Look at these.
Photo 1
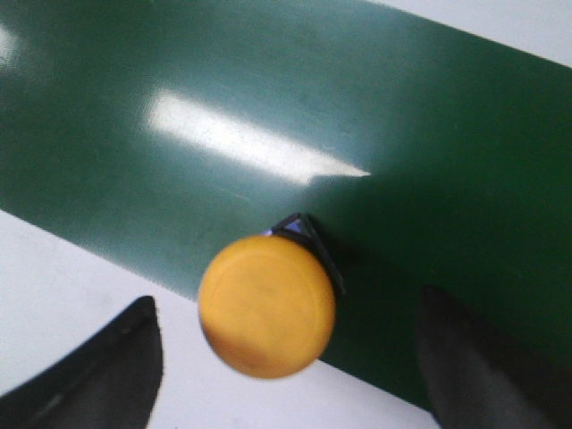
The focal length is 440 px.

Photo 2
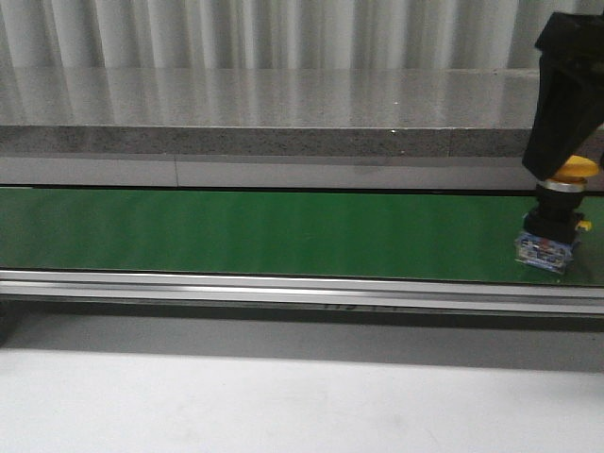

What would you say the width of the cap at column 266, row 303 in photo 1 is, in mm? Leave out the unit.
35
